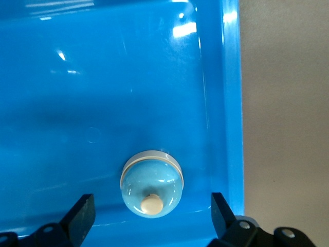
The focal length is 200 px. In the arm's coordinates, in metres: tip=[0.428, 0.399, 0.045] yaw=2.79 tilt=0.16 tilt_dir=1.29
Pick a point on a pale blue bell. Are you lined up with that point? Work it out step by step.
Pale blue bell: at (151, 184)
Where the gripper would land: (153, 190)
Error right in the image ≈ 0.000 m
Error up in the image ≈ 0.004 m
Image right, in the arm's axes = (cos(yaw), sin(yaw)) = (cos(2.79), sin(2.79)) = (-0.939, 0.344)
Image up, in the arm's axes = (-sin(yaw), cos(yaw)) = (-0.344, -0.939)
Move = error right × image right + error up × image up = 0.000 × (-0.939, 0.344) + 0.004 × (-0.344, -0.939) = (-0.001, -0.004) m
New position = tip + move = (0.428, 0.399) + (-0.001, -0.004) = (0.427, 0.395) m
Length of the move = √((-0.001)² + (-0.004)²) = 0.004 m
Lined up (within 0.02 m)? 0.004 < 0.02, so yes
